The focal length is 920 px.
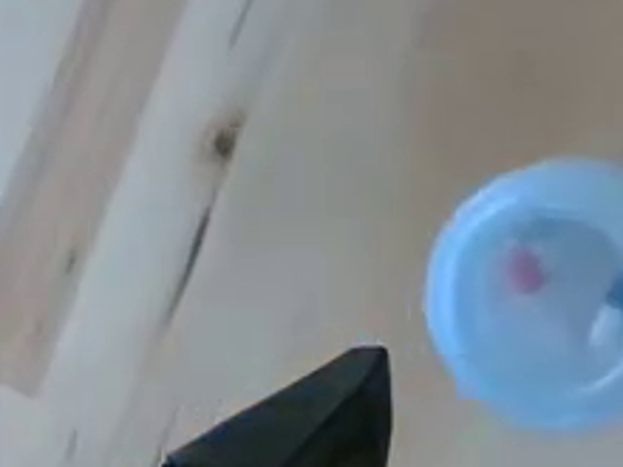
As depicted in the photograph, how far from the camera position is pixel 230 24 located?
18.7 cm

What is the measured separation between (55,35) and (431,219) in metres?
0.086

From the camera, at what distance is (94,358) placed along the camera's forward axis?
0.205 meters

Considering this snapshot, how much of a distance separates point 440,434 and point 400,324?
23mm

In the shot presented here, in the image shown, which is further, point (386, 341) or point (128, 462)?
point (128, 462)

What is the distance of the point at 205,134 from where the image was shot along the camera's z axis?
0.627 ft

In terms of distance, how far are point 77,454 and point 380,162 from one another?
3.55 inches

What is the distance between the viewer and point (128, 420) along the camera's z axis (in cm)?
20.3

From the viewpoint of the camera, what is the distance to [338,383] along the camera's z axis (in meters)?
0.096

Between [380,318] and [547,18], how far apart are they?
2.55 inches

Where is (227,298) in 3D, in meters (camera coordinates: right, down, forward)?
(-0.015, 0.013, 0.192)

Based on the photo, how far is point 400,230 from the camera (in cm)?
17.6

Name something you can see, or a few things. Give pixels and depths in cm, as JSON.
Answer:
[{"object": "small white bottle", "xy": [567, 287], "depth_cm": 15.7}]

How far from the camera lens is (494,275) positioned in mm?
161

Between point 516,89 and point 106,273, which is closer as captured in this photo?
point 516,89

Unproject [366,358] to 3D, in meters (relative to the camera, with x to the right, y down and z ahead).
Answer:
(0.006, 0.014, 0.104)

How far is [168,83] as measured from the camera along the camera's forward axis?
19.3cm

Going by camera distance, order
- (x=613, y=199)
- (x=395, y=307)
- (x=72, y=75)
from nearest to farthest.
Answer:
(x=613, y=199)
(x=395, y=307)
(x=72, y=75)
